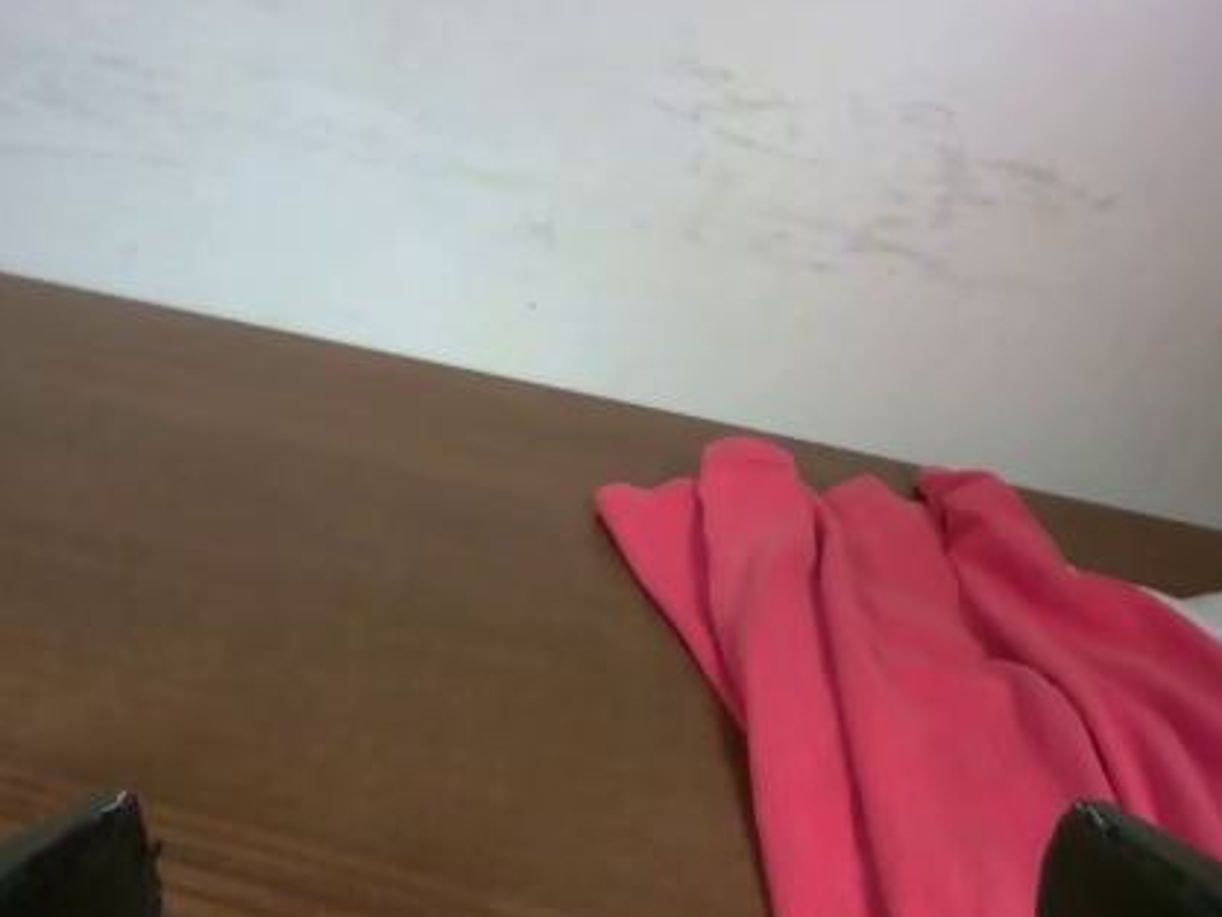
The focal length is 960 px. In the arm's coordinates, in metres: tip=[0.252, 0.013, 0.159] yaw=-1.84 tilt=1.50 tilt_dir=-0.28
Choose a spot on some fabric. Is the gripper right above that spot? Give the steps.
Fabric: at (962, 687)
Going straight down, the gripper lands: below the image
Error right in the image: about 0.173 m
Error up in the image: about 0.233 m
Image right, in the arm's axes = (cos(yaw), sin(yaw)) = (cos(-1.84), sin(-1.84)) = (-0.266, -0.964)
Image up, in the arm's axes = (-sin(yaw), cos(yaw)) = (0.964, -0.266)
Move = error right * image right + error up * image up = 0.173 * (-0.266, -0.964) + 0.233 * (0.964, -0.266) = (0.179, -0.229) m
Target = tip + move = (0.252, 0.013) + (0.179, -0.229) = (0.431, -0.216) m
Distance to move = sqrt(0.179^2 + (-0.229)^2) = 0.291 m
Lined up (within 0.02 m)? 0.291 >= 0.02, so no
